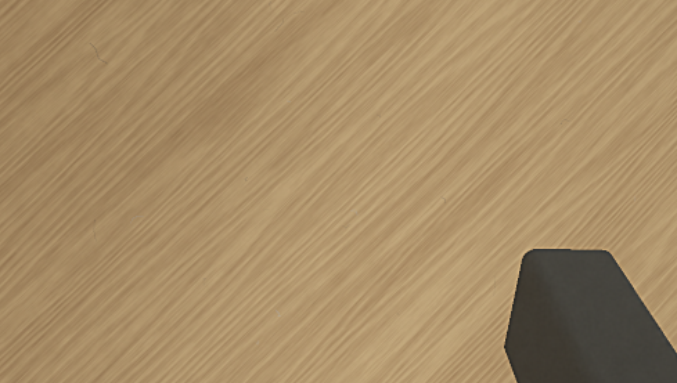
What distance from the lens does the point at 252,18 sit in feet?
1.152

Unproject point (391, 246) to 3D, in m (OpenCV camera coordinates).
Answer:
(0.026, 0.028, 0.382)

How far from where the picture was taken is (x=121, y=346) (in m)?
0.351

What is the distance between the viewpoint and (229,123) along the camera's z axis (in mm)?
353

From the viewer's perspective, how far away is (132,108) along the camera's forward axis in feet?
1.116

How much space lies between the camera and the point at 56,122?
13.05 inches

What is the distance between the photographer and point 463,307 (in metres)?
0.397

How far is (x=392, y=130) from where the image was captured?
0.376 m

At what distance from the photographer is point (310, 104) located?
36.3 centimetres

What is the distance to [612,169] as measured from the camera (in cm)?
41.2
